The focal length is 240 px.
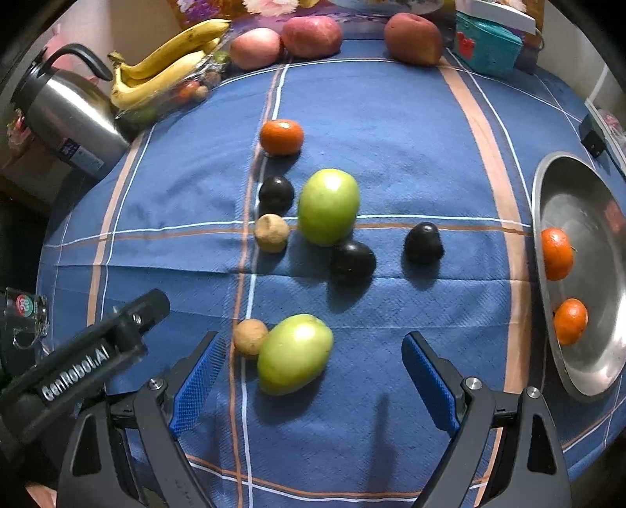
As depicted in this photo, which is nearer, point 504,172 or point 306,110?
point 504,172

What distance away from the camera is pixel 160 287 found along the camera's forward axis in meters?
0.18

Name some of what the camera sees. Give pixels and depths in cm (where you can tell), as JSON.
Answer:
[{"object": "steel thermos jug", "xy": [67, 113]}, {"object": "green fruit", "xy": [295, 353], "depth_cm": 12.0}, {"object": "steel plate", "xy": [579, 274]}, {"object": "steel bowl", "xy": [587, 363]}, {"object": "blue cloth", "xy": [391, 117], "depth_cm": 17.8}]

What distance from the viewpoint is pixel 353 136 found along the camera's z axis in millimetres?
181

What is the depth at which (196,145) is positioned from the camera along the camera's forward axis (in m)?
0.22

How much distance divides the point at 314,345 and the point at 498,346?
131 millimetres

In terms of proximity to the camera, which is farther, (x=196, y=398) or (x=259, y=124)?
(x=259, y=124)

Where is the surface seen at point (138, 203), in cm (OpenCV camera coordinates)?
(-20.1, -7.5, 21.9)

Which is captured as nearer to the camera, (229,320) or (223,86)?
(229,320)

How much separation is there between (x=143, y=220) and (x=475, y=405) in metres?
0.30

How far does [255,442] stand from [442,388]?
14.4cm

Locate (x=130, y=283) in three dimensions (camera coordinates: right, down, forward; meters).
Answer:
(-0.186, 0.016, 0.195)

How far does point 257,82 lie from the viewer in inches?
8.94

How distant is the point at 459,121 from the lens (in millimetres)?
163

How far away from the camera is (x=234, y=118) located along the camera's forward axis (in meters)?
0.22

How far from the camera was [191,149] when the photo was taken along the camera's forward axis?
0.22 meters

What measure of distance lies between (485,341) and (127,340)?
217 mm

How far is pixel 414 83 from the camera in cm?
18.4
